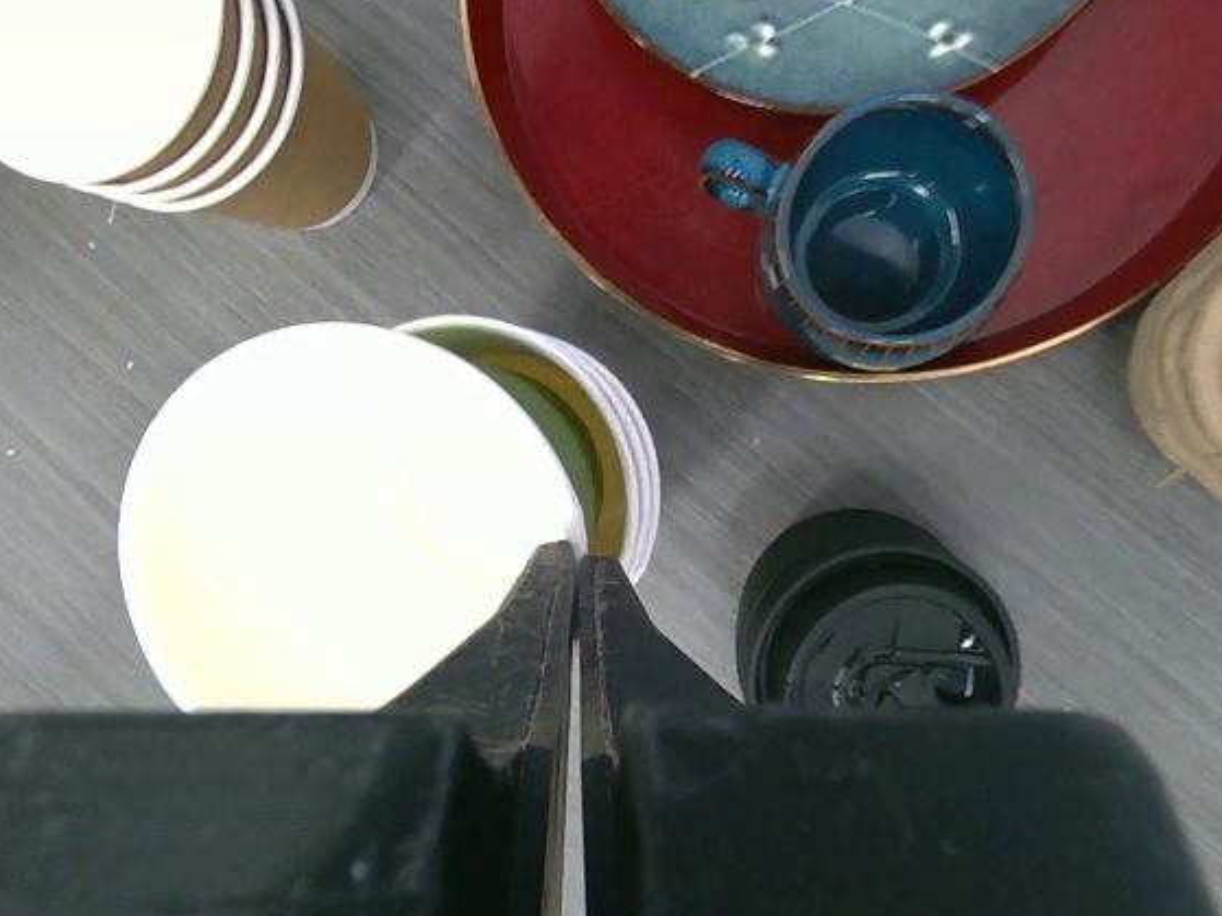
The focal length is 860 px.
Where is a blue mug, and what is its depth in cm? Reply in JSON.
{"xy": [897, 235], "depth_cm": 31.6}
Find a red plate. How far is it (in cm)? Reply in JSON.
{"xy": [1148, 114], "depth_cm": 30.2}
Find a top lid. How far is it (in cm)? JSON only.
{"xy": [75, 53], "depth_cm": 22.7}
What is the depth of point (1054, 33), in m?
0.305
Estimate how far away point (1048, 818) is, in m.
0.032
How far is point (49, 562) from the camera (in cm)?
38.6
